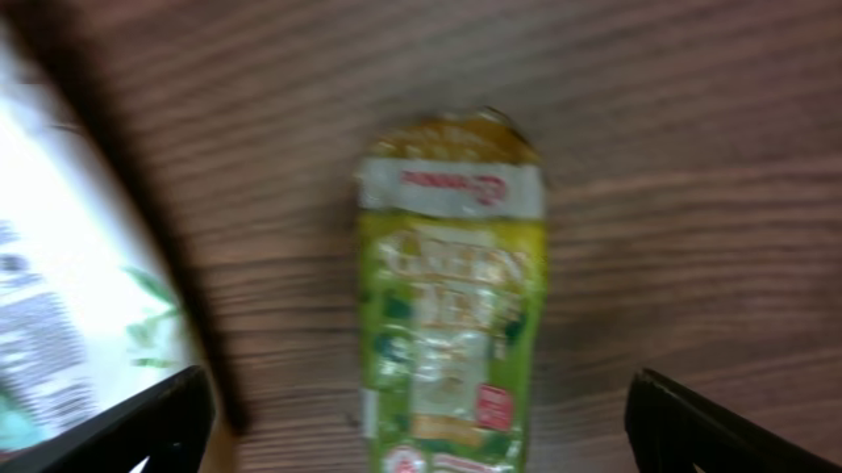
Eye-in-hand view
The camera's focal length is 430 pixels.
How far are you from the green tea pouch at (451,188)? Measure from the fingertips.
about 58 mm
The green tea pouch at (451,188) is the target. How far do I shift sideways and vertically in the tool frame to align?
right by 10 mm, up by 31 mm
